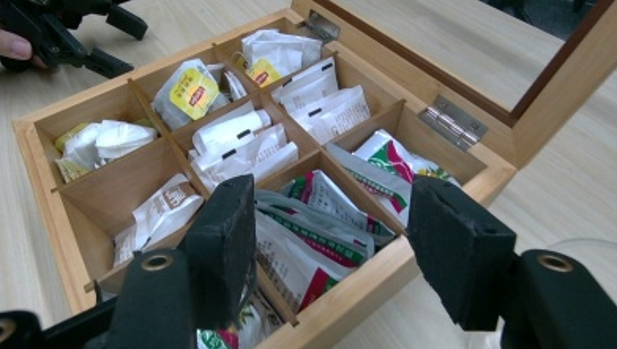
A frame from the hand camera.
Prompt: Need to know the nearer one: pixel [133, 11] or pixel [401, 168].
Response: pixel [401, 168]

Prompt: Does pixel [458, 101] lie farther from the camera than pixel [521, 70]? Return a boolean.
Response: false

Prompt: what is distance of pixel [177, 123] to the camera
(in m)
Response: approximately 0.239 metres

